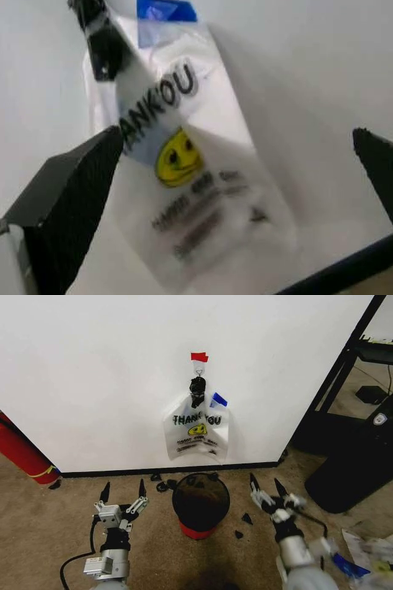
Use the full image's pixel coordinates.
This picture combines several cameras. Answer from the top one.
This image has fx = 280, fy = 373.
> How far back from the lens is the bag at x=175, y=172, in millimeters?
485 millimeters
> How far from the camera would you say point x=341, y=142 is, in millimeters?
442 millimeters
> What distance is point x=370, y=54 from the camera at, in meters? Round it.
0.39 meters
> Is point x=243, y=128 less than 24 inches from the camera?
yes
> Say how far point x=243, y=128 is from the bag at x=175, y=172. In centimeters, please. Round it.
16 centimeters
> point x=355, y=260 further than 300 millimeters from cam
yes
